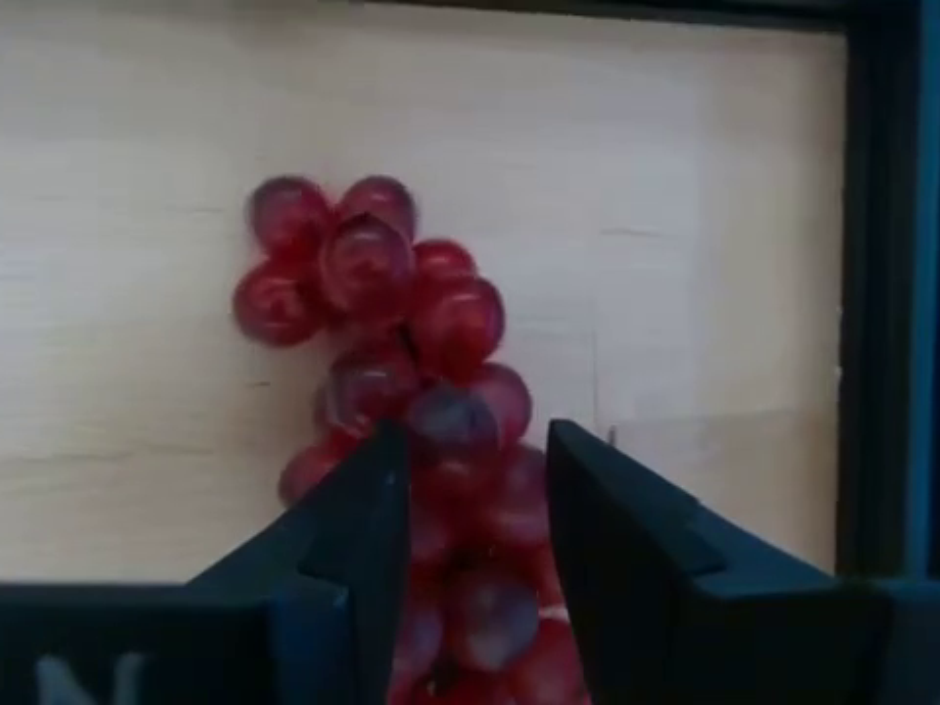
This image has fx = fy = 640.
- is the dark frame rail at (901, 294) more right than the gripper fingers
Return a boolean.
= true
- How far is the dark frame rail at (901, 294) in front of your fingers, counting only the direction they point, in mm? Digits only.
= 60
